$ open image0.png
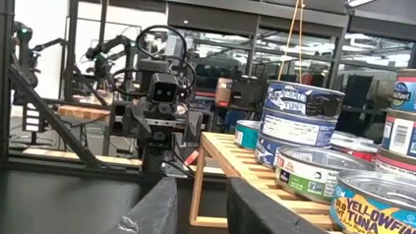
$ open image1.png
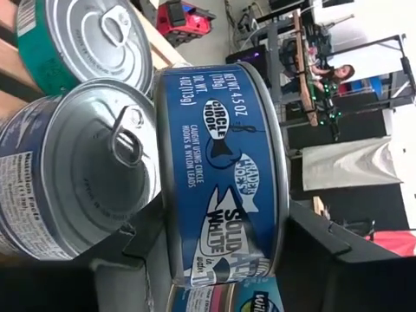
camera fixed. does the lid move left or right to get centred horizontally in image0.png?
left
